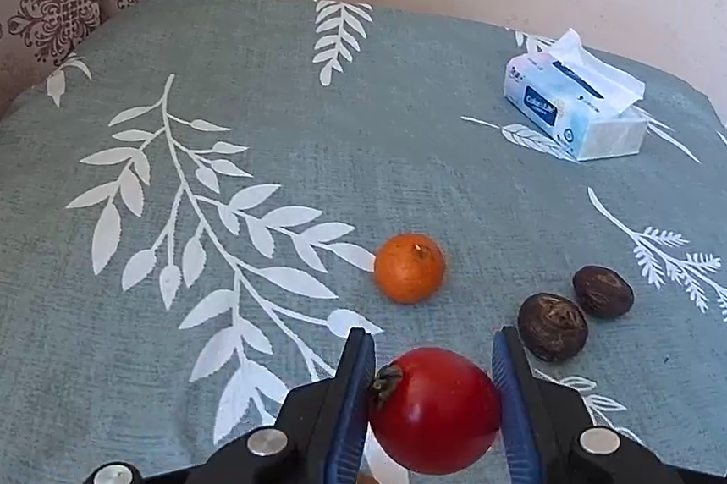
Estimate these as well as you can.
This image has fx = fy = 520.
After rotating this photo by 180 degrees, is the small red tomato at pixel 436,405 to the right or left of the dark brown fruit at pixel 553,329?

right

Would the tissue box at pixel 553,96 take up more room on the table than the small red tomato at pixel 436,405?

yes

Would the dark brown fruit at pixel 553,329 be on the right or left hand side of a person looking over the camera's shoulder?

right

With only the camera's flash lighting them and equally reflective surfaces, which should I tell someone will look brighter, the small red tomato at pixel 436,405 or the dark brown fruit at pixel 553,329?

the small red tomato

